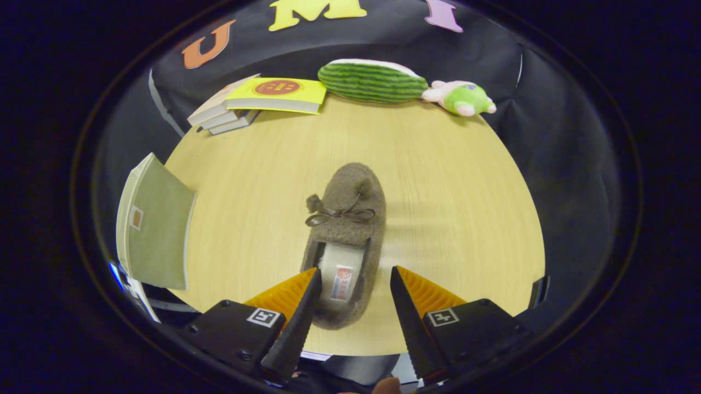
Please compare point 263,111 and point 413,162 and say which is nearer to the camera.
Point 413,162

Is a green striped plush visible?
Yes

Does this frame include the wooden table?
Yes

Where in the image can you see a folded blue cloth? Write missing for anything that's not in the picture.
missing

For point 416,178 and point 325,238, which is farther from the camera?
Point 416,178

